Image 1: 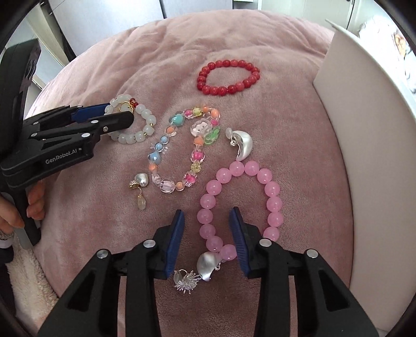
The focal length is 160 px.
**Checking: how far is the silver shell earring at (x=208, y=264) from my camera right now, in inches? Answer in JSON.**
{"estimate_in": 3.9}

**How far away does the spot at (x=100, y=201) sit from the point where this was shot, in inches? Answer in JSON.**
{"estimate_in": 4.5}

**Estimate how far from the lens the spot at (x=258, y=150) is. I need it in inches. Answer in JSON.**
{"estimate_in": 4.9}

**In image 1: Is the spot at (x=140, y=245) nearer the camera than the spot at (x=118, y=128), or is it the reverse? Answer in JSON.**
{"estimate": "spot at (x=140, y=245)"}

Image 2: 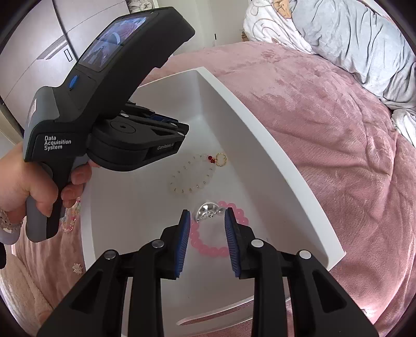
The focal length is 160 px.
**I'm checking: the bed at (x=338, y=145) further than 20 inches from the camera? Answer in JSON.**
{"estimate": false}

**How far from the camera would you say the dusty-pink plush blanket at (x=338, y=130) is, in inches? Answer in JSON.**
{"estimate_in": 9.5}

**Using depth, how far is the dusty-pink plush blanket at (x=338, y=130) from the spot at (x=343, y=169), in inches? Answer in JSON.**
{"estimate_in": 4.3}

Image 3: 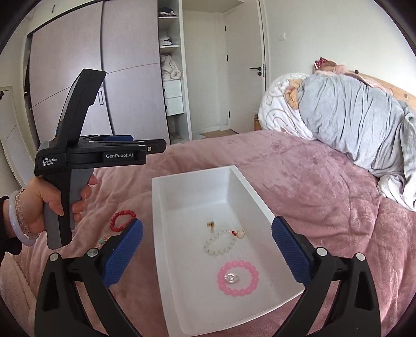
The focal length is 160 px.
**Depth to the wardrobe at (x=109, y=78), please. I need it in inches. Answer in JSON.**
{"estimate_in": 44.2}

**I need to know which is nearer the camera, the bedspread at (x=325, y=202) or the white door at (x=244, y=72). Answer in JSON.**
{"estimate": "bedspread"}

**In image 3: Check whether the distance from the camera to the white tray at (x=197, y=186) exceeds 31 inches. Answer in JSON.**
{"estimate": false}

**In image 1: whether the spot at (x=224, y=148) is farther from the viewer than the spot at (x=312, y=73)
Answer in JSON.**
{"estimate": false}

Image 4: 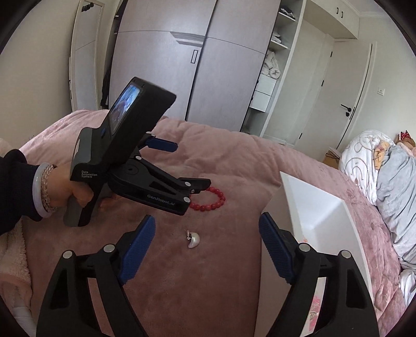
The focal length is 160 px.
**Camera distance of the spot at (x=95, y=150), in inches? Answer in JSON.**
{"estimate_in": 4.8}

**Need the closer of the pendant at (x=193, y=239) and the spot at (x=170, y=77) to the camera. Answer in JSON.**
{"estimate": "pendant at (x=193, y=239)"}

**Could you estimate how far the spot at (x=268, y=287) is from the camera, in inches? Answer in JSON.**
{"estimate_in": 6.1}

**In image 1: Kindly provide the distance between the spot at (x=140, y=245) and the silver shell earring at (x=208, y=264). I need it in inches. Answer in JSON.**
{"estimate_in": 2.1}

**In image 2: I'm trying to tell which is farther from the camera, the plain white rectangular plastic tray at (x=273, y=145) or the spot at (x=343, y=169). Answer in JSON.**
{"estimate": "spot at (x=343, y=169)"}

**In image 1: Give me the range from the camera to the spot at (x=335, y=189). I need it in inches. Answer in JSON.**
{"estimate_in": 4.2}

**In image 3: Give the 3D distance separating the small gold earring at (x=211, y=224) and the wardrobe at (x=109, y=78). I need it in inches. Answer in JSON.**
{"estimate_in": 63.2}

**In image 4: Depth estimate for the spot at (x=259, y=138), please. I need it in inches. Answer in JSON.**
{"estimate_in": 20.1}

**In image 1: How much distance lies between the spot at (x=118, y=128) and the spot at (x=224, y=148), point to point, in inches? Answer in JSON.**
{"estimate_in": 3.9}

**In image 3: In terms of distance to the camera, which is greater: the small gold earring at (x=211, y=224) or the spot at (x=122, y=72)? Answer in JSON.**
{"estimate": "spot at (x=122, y=72)"}

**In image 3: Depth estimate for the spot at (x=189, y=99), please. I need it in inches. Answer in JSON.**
{"estimate_in": 84.7}

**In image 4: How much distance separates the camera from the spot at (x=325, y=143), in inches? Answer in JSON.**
{"estimate_in": 63.0}

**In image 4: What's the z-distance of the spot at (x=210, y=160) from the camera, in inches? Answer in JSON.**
{"estimate_in": 14.7}

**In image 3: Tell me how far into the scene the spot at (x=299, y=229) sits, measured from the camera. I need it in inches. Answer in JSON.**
{"estimate_in": 12.0}

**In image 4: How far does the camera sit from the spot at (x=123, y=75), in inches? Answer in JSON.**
{"estimate_in": 48.3}

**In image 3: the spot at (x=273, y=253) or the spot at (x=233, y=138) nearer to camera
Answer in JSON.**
{"estimate": "spot at (x=273, y=253)"}

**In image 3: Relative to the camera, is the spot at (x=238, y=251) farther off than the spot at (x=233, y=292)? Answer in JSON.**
{"estimate": true}

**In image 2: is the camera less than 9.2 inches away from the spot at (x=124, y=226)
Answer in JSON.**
{"estimate": true}

